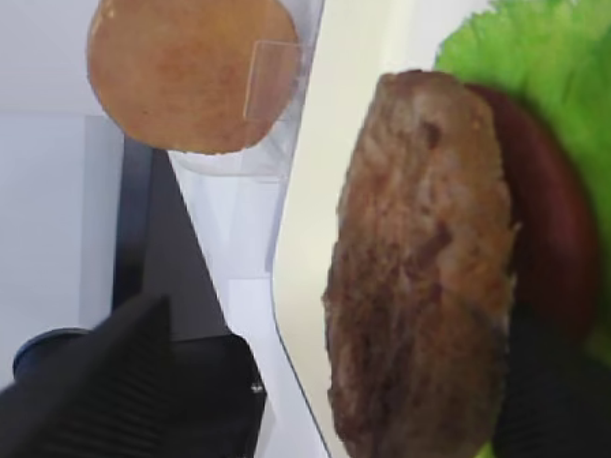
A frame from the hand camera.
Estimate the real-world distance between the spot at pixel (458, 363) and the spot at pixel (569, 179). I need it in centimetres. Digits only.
4.3

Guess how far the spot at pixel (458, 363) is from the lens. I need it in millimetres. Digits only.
110

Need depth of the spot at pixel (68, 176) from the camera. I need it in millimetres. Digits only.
910

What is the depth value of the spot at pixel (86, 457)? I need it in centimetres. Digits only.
8.7

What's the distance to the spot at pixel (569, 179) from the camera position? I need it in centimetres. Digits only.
12.5

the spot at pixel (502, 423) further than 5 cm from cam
Yes

